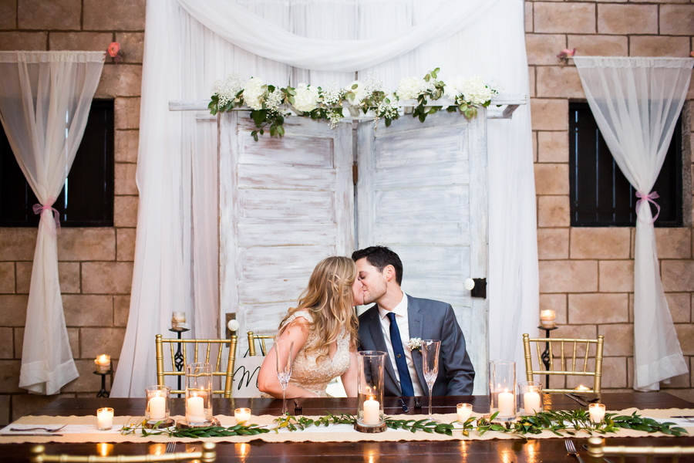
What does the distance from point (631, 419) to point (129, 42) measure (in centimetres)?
397

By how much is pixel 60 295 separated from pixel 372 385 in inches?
120

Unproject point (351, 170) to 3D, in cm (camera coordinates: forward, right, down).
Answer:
(358, 3, -41)

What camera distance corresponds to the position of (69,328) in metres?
3.95

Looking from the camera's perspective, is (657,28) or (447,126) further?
(657,28)

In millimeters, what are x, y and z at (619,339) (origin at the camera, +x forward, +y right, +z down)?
(4086, 2093, 832)

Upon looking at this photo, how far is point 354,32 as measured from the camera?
3.91m

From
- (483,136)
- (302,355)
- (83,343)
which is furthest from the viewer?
(83,343)

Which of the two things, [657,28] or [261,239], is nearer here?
[261,239]

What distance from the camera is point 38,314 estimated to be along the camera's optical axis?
3713mm

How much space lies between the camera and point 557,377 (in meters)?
4.12

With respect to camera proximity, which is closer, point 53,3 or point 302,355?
point 302,355

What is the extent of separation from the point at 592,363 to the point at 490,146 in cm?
187

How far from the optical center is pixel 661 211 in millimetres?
4266

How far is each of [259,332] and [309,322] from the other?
132cm

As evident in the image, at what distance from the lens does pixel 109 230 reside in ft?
13.0

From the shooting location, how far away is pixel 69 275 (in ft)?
13.0

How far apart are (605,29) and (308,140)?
2545 mm

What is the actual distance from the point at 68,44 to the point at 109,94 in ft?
1.53

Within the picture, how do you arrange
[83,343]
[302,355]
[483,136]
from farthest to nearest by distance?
[83,343], [483,136], [302,355]

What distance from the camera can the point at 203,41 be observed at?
12.4 feet

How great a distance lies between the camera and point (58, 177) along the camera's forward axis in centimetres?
380

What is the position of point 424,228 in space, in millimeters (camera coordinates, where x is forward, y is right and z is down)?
(3469, 505, -18)
